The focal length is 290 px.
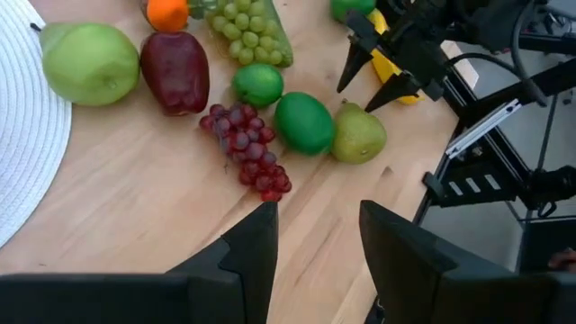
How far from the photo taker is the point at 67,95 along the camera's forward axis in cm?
24.8

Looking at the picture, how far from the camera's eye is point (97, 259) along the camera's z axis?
0.256 meters

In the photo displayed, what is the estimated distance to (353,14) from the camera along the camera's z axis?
351 mm

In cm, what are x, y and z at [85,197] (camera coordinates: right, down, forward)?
(-18.7, 3.0, 26.4)

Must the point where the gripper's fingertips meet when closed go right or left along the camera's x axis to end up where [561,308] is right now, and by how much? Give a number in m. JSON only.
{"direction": "right", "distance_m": 0.023}

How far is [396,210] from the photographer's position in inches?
17.92

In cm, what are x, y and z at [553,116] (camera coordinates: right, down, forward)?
(271.0, -49.5, 297.2)

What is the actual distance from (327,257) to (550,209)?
1.967ft

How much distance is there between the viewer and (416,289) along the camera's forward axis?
66mm

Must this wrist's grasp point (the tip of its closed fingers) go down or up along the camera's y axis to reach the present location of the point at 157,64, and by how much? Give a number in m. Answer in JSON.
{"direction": "up", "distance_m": 0.113}

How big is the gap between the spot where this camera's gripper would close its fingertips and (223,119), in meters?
0.228

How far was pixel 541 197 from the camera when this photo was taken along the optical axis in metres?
0.620

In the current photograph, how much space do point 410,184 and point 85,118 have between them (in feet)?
1.499

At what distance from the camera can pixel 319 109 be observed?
13.90 inches

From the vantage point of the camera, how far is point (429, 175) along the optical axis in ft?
1.657

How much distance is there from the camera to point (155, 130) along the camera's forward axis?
309 mm

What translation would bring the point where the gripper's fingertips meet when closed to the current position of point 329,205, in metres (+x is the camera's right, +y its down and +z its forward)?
(0.043, 0.036, 0.285)

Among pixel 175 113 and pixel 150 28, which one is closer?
pixel 175 113

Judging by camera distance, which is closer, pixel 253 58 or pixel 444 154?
pixel 253 58

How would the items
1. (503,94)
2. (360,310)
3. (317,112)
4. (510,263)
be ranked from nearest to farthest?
(317,112)
(360,310)
(503,94)
(510,263)

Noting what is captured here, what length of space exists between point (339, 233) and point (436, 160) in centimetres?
27.1

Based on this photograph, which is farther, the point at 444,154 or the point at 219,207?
the point at 444,154

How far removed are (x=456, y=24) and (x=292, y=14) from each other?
0.757ft

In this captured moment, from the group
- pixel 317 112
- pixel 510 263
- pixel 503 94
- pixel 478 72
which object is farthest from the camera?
pixel 510 263

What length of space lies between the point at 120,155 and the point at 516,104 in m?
0.634

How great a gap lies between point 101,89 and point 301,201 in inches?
9.63

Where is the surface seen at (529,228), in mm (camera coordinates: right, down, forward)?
(1902, 505, 2289)
